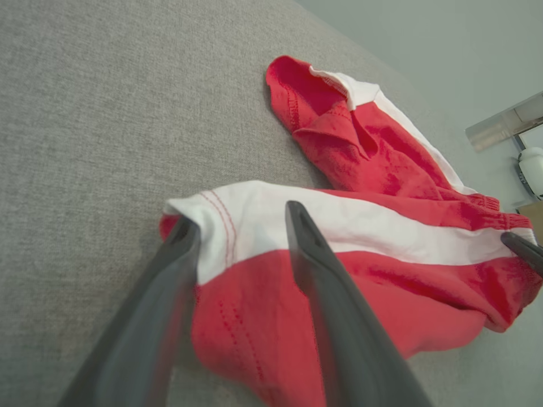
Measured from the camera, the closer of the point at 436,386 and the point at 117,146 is the point at 117,146.
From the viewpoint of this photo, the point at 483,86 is 37.1in away.
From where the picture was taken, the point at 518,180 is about 116.9in away.
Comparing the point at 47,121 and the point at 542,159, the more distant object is the point at 542,159.
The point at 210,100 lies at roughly 6.2in from the camera.
